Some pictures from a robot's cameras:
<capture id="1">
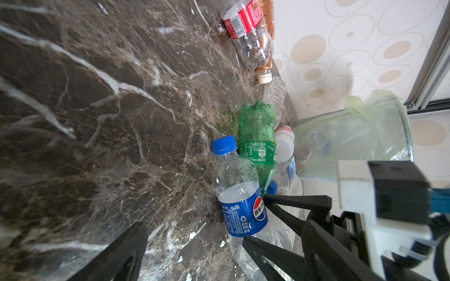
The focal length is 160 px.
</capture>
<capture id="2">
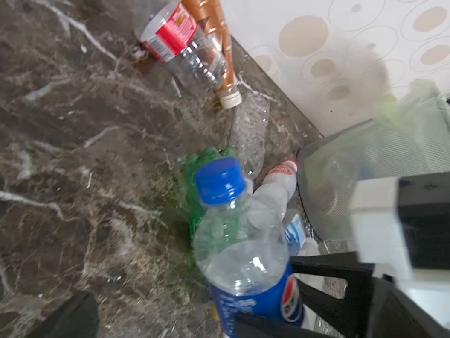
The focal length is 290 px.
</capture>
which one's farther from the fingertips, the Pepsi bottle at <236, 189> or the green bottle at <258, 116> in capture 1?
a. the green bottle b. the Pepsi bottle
a
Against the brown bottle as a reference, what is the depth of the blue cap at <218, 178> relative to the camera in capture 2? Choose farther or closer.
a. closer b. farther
a
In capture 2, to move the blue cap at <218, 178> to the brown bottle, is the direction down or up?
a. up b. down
a
